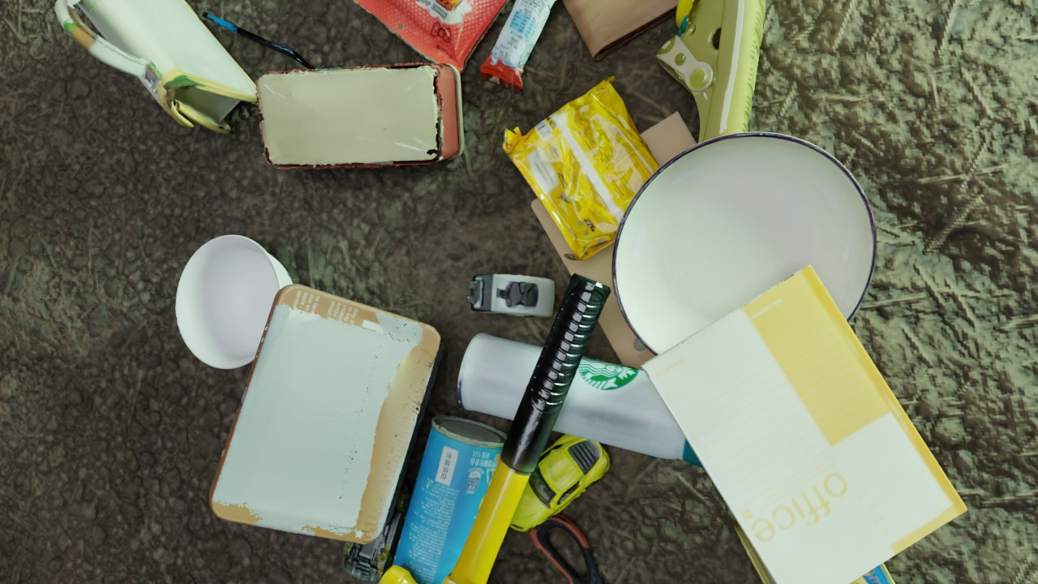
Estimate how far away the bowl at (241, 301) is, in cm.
68.1
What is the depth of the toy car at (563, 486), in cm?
62.0
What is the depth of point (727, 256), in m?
0.544
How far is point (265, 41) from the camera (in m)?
0.707
